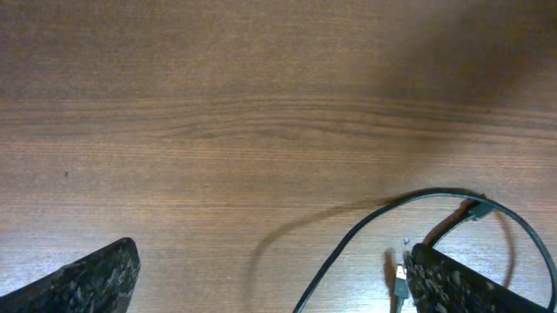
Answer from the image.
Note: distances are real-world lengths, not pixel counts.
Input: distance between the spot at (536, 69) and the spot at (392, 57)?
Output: 154 millimeters
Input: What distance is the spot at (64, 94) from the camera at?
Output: 248 millimeters
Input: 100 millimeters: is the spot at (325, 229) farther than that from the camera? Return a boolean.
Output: True
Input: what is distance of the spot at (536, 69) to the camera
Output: 286 millimeters
